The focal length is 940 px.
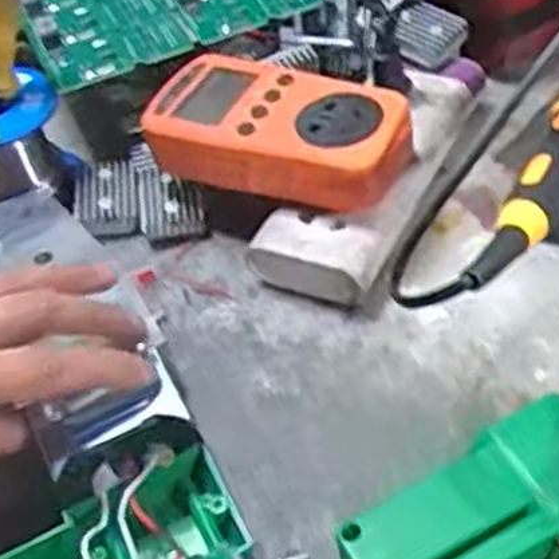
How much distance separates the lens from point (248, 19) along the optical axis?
0.53m

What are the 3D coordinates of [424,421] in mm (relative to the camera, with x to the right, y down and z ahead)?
(64, 63, 412)

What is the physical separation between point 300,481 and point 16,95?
0.25 m

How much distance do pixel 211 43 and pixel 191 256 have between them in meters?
0.12

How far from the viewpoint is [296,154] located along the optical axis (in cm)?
44.4

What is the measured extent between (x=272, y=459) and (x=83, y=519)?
8.1 centimetres

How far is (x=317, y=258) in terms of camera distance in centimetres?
44.3

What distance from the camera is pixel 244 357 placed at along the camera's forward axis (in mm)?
449

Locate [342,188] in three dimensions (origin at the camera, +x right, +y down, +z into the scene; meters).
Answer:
(0.031, -0.044, 0.453)

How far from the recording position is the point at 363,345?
0.44 meters

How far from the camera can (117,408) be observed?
39.8 cm

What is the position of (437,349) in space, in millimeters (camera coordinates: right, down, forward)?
(74, 32, 432)

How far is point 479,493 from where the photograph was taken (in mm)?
351

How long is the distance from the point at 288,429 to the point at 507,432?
0.327ft

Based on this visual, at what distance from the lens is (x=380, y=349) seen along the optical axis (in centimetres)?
43.9

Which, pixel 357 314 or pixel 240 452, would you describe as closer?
pixel 240 452

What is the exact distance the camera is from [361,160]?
433 millimetres

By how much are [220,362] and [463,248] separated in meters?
0.13

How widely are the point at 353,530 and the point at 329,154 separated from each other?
0.18 metres
